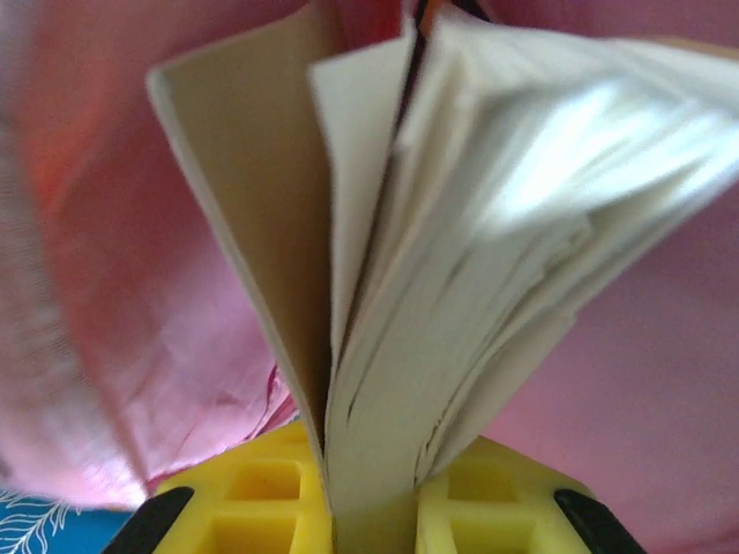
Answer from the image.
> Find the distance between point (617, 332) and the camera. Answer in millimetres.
166 millimetres
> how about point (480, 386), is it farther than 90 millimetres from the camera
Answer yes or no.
no
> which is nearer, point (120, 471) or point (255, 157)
point (255, 157)
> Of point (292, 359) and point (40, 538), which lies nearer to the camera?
point (292, 359)
